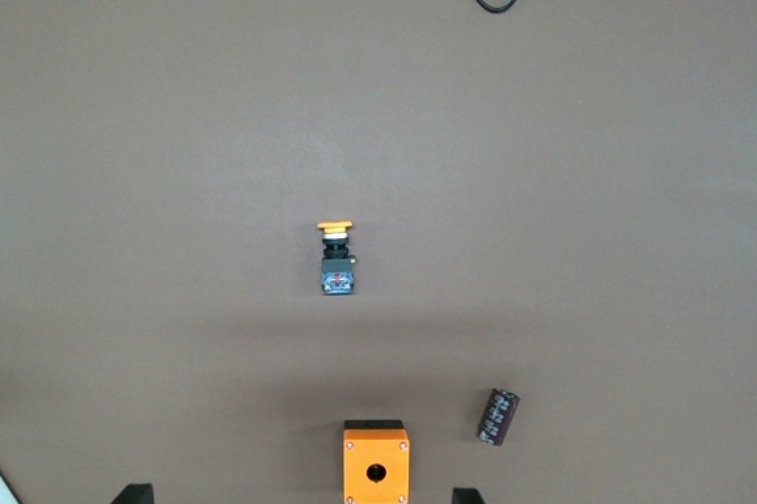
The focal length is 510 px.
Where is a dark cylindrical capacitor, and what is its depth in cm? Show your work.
Location: (502, 405)
Edge pixels: (488, 441), (507, 391)
Span in the image = √((507 - 488)² + (441 - 391)²) = 53 px
Physical span ≈ 6.3 cm
Distance from the camera = focal length × physical span / span in the image = 510 × 6.3 / 53 = 60.6 cm
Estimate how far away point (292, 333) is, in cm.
59.9
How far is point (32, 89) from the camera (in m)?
0.555
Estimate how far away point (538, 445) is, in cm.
62.2
